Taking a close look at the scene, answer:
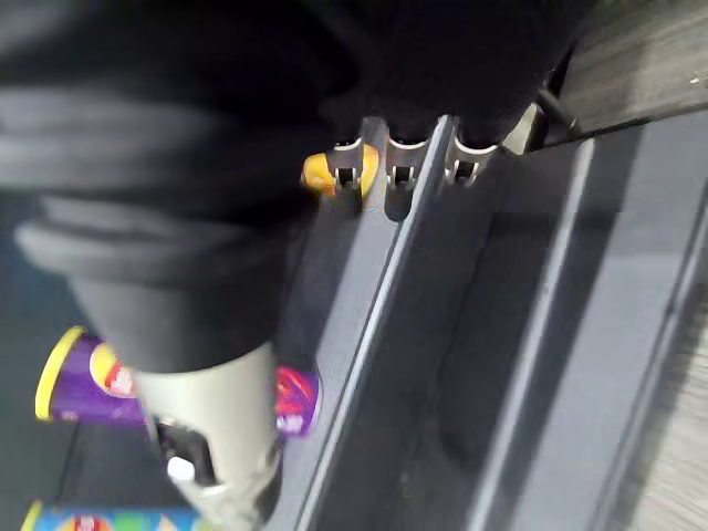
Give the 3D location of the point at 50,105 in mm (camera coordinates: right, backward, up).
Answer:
(-37, -41, 22)

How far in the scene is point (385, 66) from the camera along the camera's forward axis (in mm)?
61

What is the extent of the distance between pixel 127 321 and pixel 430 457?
0.769 m

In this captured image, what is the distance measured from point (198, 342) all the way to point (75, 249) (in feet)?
0.084

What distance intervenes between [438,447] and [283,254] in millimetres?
749

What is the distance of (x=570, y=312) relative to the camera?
53.1cm

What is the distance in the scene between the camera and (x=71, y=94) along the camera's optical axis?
40mm

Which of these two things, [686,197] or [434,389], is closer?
[686,197]

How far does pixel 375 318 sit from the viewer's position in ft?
1.211

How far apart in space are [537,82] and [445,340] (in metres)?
0.677

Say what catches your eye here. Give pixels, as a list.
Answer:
- purple can (77, 387)

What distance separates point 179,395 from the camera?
0.071m

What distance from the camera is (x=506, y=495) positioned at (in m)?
0.547

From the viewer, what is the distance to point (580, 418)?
1.557 ft

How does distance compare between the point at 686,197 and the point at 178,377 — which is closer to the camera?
the point at 178,377

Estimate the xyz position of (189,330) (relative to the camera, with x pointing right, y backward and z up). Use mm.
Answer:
(-29, -63, -10)

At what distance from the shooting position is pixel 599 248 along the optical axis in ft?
1.672
